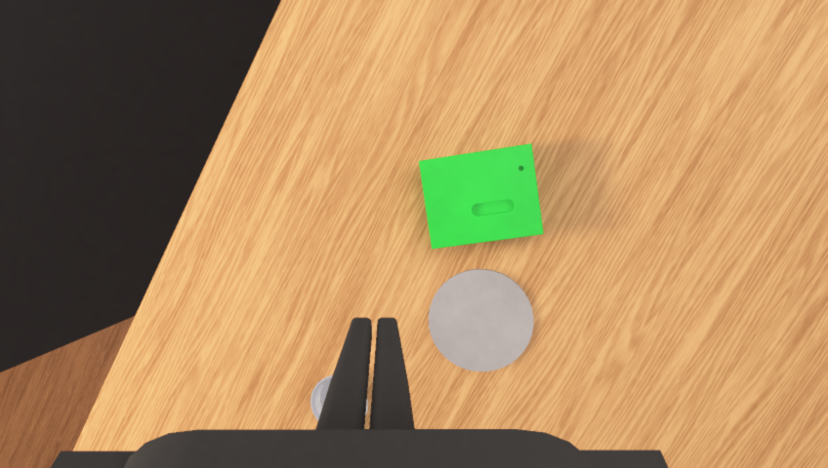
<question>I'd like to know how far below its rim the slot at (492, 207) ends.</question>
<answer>Around 0.4cm.</answer>
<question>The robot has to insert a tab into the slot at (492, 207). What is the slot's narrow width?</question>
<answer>Around 1.1cm.</answer>
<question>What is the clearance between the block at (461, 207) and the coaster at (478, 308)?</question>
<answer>Around 2.8cm.</answer>
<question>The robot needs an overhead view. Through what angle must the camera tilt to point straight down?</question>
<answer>Around 10 degrees.</answer>
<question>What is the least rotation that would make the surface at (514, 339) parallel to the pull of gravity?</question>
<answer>Around 90 degrees.</answer>
